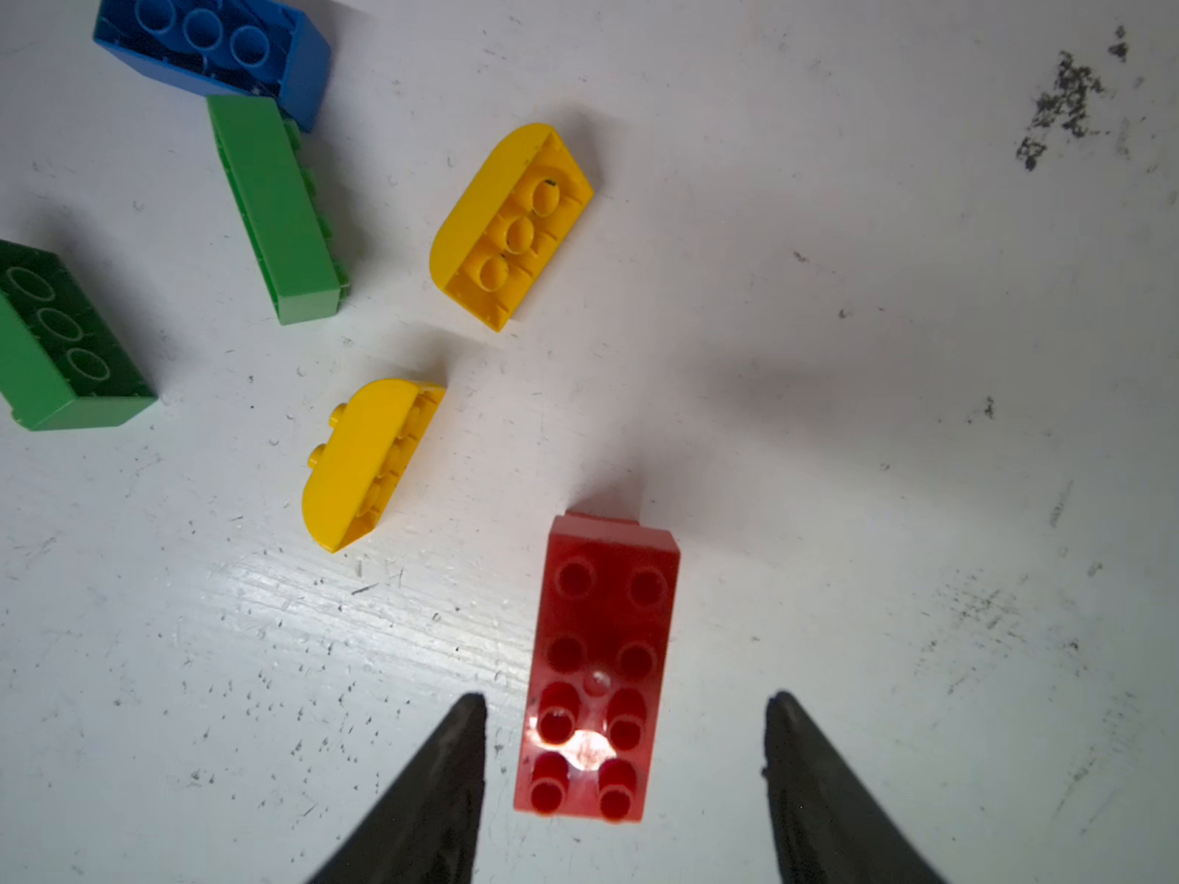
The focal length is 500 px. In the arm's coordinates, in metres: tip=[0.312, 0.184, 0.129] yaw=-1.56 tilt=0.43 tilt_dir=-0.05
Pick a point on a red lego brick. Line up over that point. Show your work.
Red lego brick: pixel (613, 563)
Going straight down, the gripper lands at: (627, 663)
Error right in the picture ≈ -0.004 m
Error up in the picture ≈ 0.023 m
Picture right, in the arm's axes = (cos(yaw), sin(yaw)) = (cos(-1.56), sin(-1.56)) = (0.011, -1.000)
Picture up, in the arm's axes = (-sin(yaw), cos(yaw)) = (1.000, 0.011)
Move = error right × picture right + error up × picture up = -0.004 × (0.011, -1.000) + 0.023 × (1.000, 0.011) = (0.023, 0.004) m
New position = tip + move = (0.312, 0.184) + (0.023, 0.004) = (0.335, 0.188) m
Distance to move = √(0.023² + 0.004²) = 0.023 m
Lined up before moving (within 0.02 m)? 0.023 ≥ 0.02, so no
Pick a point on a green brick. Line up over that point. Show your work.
Green brick: pixel (259, 139)
Going straight down, the gripper lands at: (627, 663)
Error right in the picture ≈ -0.123 m
Error up in the picture ≈ 0.141 m
Picture right, in the arm's axes = (cos(yaw), sin(yaw)) = (cos(-1.56), sin(-1.56)) = (0.011, -1.000)
Picture up, in the arm's axes = (-sin(yaw), cos(yaw)) = (1.000, 0.011)
Move = error right × picture right + error up × picture up = -0.123 × (0.011, -1.000) + 0.141 × (1.000, 0.011) = (0.140, 0.125) m
New position = tip + move = (0.312, 0.184) + (0.140, 0.125) = (0.452, 0.309) m
Distance to move = √(0.140² + 0.125²) = 0.188 m
Lined up before moving (within 0.02 m)? 0.188 ≥ 0.02, so no
